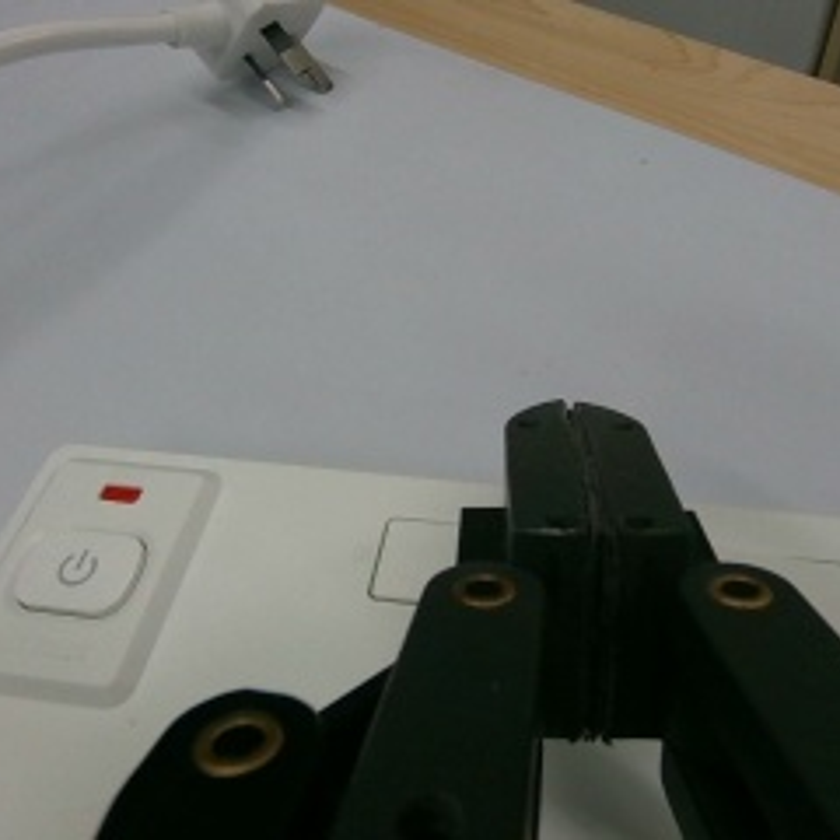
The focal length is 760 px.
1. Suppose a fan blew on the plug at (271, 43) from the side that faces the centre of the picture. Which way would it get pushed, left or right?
Left.
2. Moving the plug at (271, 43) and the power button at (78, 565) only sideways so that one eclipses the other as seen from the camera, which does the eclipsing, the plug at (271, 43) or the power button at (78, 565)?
The power button.
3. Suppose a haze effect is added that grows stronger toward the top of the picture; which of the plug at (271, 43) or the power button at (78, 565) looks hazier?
The plug.
